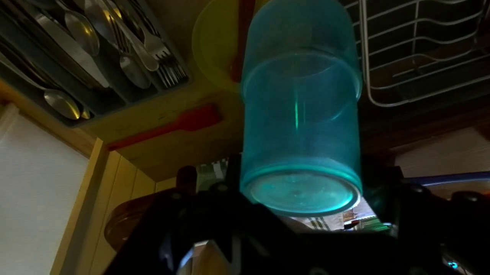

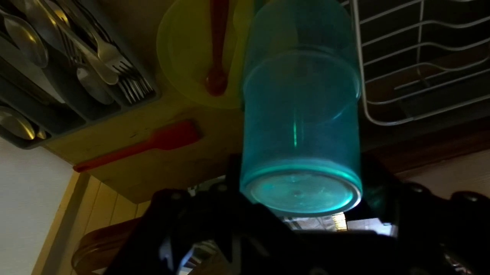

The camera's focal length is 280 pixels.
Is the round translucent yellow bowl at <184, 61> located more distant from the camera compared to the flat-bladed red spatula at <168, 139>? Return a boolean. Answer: False
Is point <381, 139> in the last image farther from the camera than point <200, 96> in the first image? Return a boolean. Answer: False
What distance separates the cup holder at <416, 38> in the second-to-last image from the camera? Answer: 400 mm
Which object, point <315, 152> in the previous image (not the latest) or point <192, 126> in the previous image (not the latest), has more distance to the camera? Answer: Point <192, 126> in the previous image (not the latest)
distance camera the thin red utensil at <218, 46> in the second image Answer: 376 mm
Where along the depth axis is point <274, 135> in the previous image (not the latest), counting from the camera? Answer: 143 mm
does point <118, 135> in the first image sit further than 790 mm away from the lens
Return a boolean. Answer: False
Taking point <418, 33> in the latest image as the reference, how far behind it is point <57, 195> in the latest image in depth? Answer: 1337 mm
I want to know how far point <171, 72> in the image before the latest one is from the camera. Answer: 438 mm
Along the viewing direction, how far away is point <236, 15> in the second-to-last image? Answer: 410 mm
